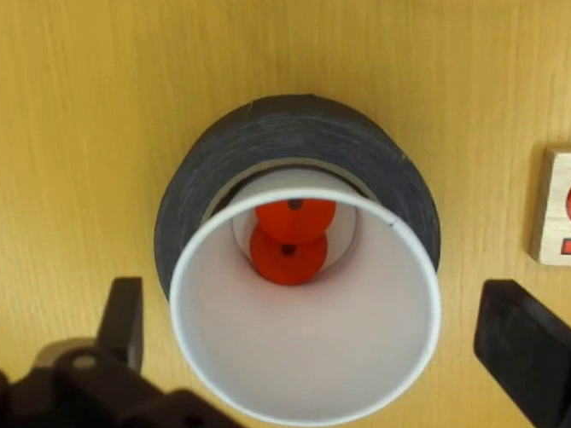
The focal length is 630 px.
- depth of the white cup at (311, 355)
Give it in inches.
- I'd say 10.0 inches.
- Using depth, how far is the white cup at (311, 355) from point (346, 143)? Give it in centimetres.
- It comes to 8.6 centimetres.
